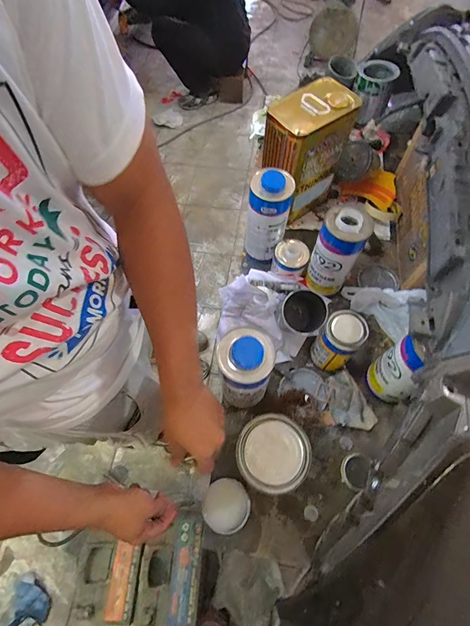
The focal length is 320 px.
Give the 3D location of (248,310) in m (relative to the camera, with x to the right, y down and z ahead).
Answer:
(0.028, -0.005, 0.653)

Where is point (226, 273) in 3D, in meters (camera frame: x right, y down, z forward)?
(-0.040, -0.194, 1.561)

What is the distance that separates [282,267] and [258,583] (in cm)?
98.8

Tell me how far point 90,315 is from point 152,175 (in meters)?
0.153

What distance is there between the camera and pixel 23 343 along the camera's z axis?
0.910 feet

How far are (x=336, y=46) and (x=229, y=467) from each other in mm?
2785

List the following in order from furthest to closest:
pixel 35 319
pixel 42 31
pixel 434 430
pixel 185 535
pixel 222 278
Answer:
pixel 222 278, pixel 185 535, pixel 434 430, pixel 35 319, pixel 42 31

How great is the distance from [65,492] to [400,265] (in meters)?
0.762

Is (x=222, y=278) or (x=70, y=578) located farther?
(x=222, y=278)

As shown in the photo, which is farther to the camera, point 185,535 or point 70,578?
point 70,578

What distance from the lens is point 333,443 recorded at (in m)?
0.584

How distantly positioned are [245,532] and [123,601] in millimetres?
656

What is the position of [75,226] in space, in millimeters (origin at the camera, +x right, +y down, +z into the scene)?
(-152, -83, 308)

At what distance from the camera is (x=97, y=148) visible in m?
0.262

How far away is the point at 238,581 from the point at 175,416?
2.892 ft

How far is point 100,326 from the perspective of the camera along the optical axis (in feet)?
1.162

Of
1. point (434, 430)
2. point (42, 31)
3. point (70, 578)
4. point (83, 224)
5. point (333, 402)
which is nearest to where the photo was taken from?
point (42, 31)

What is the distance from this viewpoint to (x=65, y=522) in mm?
385

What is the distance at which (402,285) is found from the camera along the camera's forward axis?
2.282 feet

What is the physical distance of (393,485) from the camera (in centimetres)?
42.0

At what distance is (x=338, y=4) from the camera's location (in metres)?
2.038

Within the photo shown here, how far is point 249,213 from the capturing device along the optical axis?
0.637 m

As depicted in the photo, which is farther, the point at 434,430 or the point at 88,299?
the point at 434,430
